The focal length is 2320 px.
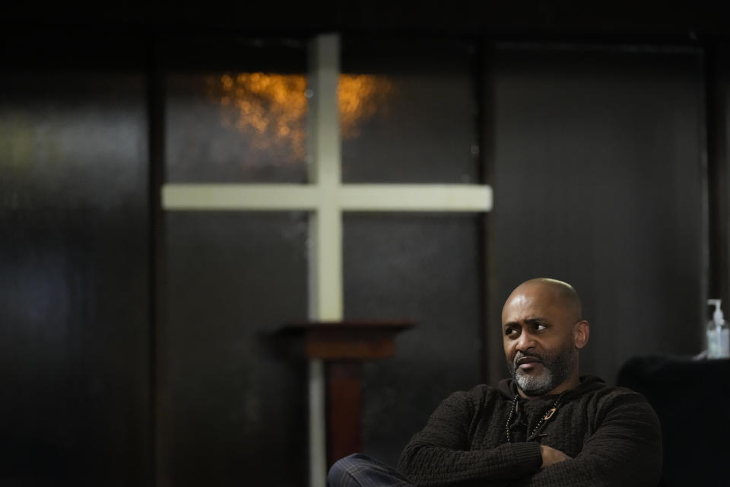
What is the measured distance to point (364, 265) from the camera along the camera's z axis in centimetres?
896

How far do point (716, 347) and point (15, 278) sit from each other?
2.66 m

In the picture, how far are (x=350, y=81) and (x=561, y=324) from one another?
13.3ft

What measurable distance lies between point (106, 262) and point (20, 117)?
2.04 feet

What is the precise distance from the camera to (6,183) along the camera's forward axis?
848 centimetres

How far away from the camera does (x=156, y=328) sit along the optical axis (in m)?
8.59

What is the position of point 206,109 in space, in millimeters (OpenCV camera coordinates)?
(-604, -508, 8828)

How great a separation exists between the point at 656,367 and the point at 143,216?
3586mm

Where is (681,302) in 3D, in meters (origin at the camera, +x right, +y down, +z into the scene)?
(1.26, 0.24, 9.26)

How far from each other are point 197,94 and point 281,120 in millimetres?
348

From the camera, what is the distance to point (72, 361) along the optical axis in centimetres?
852

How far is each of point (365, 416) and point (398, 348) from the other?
0.96 feet

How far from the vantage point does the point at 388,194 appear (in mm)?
8883

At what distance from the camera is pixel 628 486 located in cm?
459

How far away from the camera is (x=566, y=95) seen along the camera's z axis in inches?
364

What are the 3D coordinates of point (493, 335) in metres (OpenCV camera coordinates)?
(0.50, 0.35, 8.96)

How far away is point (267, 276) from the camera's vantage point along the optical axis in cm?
882

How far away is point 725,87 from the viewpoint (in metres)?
9.33
